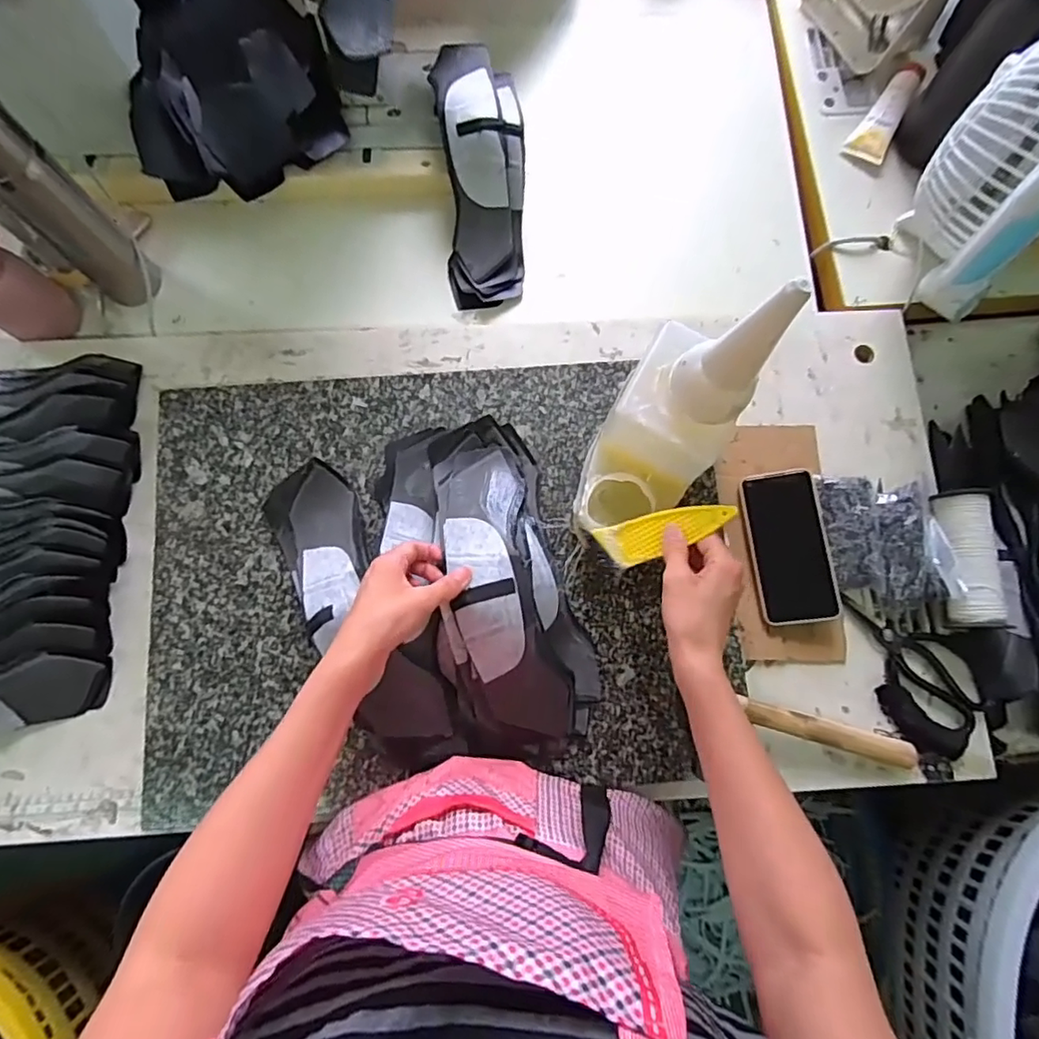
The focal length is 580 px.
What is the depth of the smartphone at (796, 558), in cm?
61.7
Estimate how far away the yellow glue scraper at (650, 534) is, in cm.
52.0
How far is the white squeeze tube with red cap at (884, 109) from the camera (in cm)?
73.7
